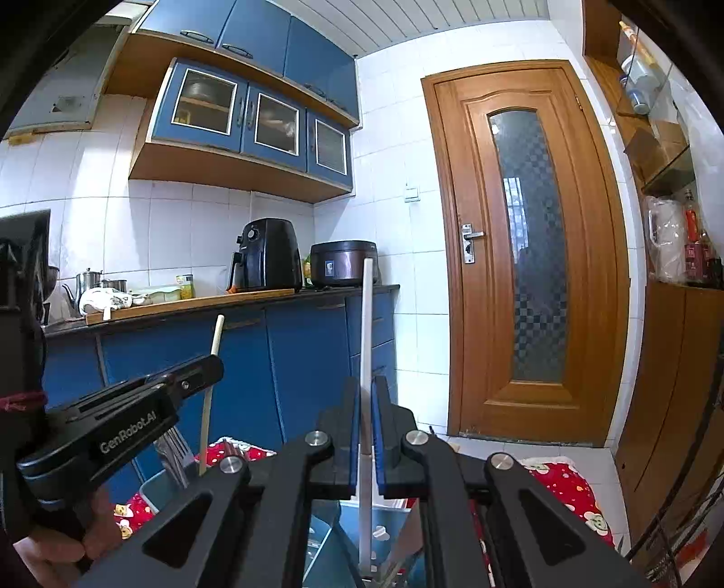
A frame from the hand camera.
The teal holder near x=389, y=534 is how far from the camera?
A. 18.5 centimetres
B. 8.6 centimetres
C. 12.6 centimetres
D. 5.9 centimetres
C
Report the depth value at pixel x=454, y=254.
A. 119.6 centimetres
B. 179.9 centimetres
A
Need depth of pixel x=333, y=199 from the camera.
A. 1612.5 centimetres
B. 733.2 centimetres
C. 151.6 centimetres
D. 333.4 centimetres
C
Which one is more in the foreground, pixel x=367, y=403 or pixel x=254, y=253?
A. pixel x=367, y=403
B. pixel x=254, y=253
A
